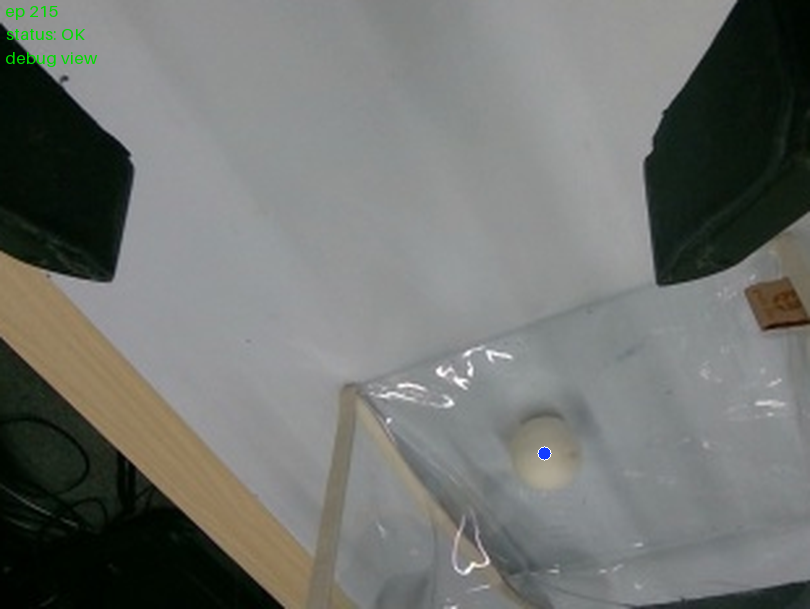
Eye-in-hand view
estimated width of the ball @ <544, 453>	0.042 metres
